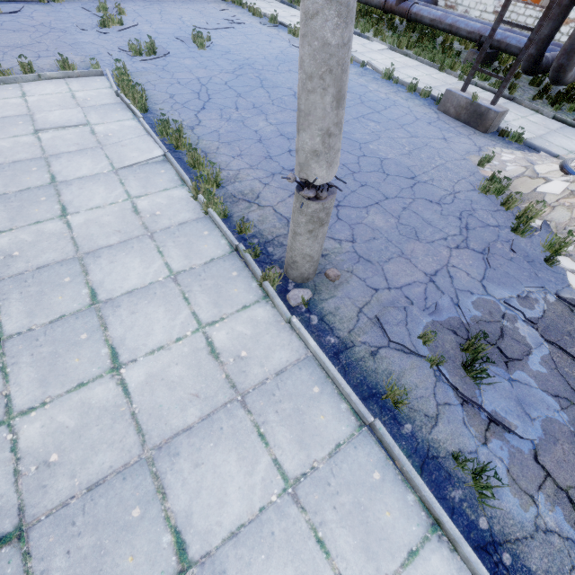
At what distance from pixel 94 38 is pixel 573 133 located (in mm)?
16209

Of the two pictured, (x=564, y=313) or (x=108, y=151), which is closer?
(x=564, y=313)

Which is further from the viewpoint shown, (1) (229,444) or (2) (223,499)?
(1) (229,444)

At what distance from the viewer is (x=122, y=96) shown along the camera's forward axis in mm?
7148

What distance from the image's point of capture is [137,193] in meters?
5.14

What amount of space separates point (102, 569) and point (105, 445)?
920 millimetres

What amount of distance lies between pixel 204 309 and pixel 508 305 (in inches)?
178

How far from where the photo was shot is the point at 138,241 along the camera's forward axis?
14.6ft

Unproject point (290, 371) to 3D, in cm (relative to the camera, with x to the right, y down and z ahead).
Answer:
(4, 100, 342)

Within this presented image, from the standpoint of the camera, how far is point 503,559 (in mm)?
2562

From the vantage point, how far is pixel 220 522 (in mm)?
2527

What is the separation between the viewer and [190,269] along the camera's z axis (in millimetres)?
4207

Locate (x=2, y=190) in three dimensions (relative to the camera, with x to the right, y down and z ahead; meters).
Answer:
(-4.81, -1.63, 4.84)

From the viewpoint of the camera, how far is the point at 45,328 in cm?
345

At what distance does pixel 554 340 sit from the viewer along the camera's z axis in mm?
4051

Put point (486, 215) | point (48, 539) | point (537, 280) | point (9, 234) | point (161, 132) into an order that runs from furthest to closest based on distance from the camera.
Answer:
point (161, 132) → point (486, 215) → point (537, 280) → point (9, 234) → point (48, 539)

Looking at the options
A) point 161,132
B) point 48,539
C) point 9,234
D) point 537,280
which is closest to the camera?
point 48,539

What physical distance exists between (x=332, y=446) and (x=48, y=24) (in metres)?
16.3

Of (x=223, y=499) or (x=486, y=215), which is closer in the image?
(x=223, y=499)

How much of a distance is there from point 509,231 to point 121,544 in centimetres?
724

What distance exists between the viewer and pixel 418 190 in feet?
20.0

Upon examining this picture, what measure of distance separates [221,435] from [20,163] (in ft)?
20.5

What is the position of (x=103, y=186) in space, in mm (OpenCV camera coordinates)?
(-3310, -1821, 5180)
